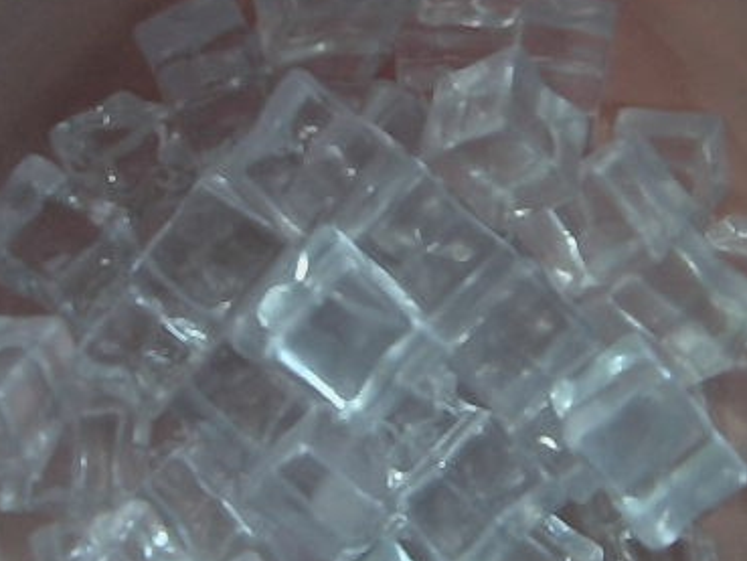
The ice @ (505, 138) is roughly 3.2 centimetres across.
In camera coordinates, the ice @ (505, 138) has a depth of 16.7 centimetres.
